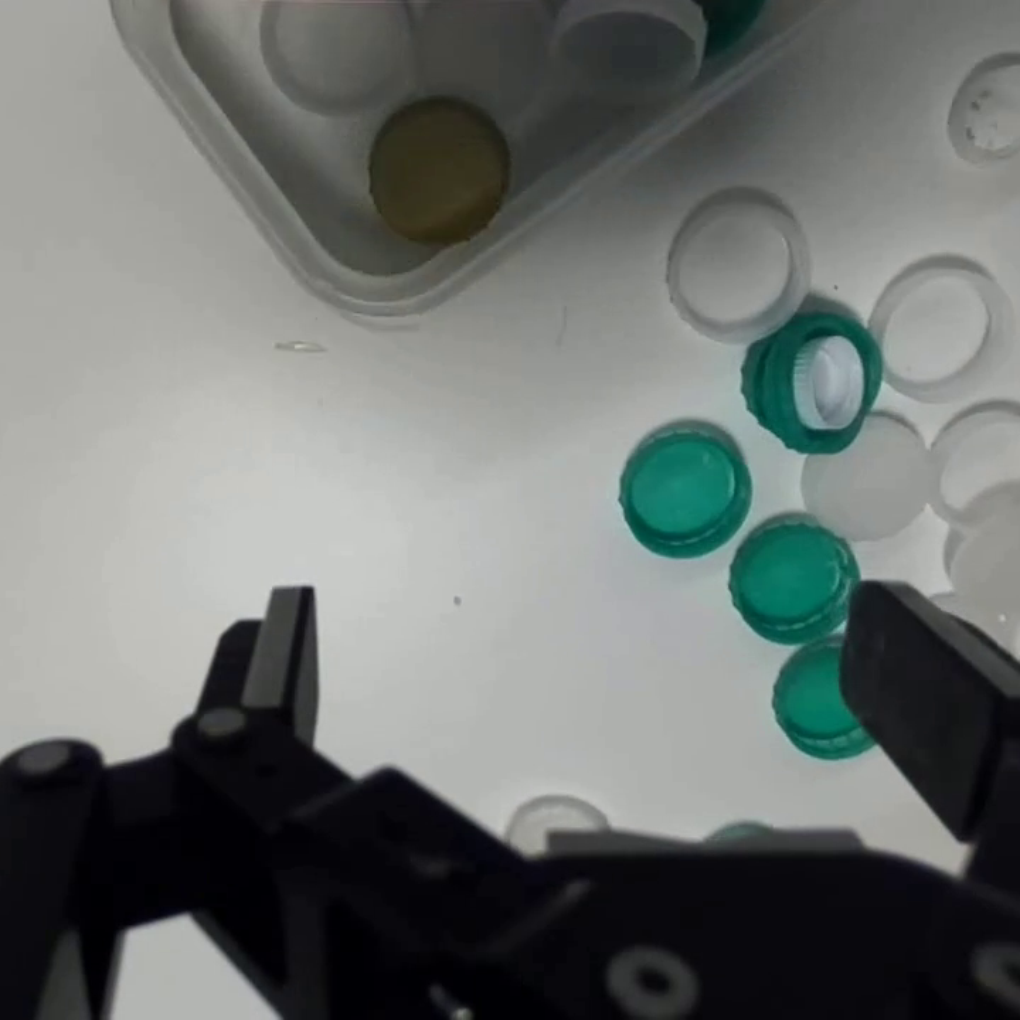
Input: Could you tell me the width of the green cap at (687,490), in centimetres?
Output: About 4.1 centimeters
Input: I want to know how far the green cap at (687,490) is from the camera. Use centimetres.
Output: About 31.2 centimeters
